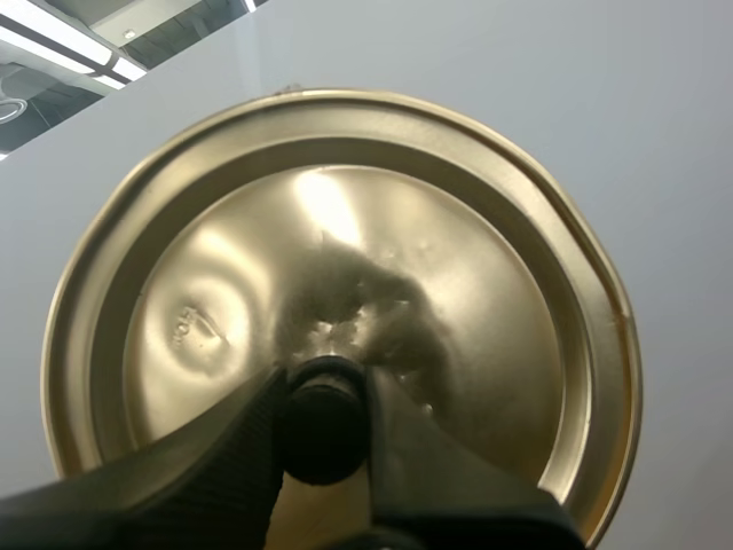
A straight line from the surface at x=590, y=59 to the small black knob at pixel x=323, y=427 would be 41.5 centimeters long.
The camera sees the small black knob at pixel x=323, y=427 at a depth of 10.5 centimeters.
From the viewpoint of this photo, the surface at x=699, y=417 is 38.1 centimeters away.
